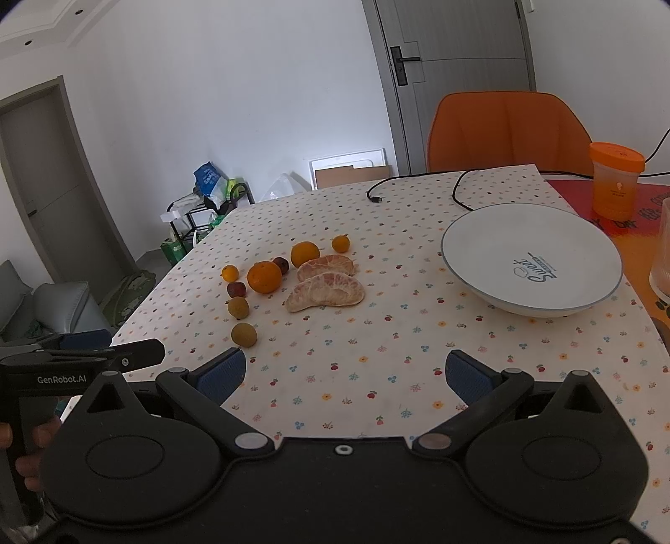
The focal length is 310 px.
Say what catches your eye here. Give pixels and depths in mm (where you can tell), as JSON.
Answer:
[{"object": "orange-lidded jar", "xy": [614, 184]}, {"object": "white bowl", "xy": [482, 272], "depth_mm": 316}]

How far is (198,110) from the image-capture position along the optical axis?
1.713 metres

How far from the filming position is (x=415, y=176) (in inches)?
24.08

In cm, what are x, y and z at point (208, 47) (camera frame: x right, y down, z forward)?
(-85.9, -145.1, 144.0)

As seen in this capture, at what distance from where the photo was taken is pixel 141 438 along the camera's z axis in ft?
0.159

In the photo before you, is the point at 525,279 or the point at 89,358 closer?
the point at 89,358

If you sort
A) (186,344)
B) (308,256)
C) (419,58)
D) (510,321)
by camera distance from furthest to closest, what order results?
(419,58), (308,256), (186,344), (510,321)

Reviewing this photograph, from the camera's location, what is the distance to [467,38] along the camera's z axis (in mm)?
1220

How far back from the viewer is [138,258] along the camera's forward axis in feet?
8.168

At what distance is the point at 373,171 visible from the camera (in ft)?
5.724

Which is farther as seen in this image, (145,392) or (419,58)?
(419,58)

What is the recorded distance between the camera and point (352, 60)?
1434mm

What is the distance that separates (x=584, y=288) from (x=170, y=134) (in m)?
2.413

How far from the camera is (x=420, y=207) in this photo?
495 millimetres

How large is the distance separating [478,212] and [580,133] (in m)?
0.560

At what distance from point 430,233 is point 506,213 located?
0.358 feet

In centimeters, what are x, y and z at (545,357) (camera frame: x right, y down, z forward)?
(17.0, 6.8, 22.0)

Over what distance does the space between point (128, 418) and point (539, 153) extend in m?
0.908
